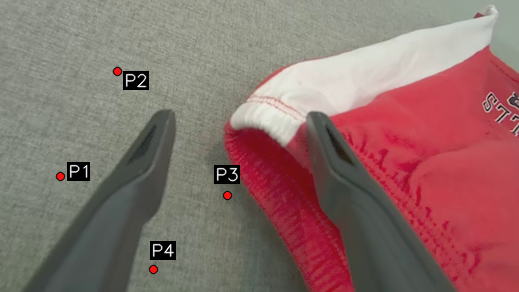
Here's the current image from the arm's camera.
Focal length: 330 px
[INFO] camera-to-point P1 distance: 107 mm.
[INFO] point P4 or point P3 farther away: Point P3.
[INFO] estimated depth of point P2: 128 mm.
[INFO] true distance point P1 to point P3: 62 mm.
